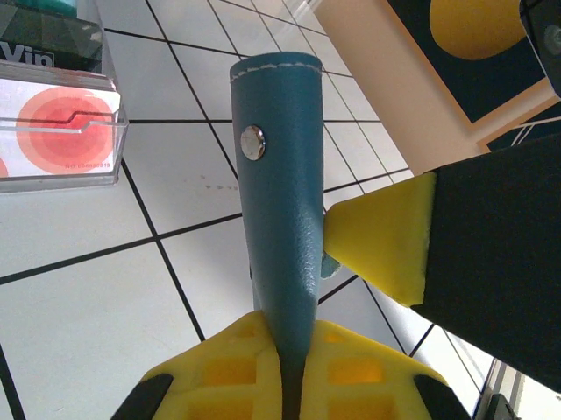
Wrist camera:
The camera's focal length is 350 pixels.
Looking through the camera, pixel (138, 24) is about 0.34 metres away.
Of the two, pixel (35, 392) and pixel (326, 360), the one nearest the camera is pixel (326, 360).
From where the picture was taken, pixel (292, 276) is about 0.07 metres away.
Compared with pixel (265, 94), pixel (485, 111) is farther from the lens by 0.51 metres.
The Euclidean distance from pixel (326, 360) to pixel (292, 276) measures 0.02 metres.
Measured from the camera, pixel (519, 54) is 0.53 metres away.
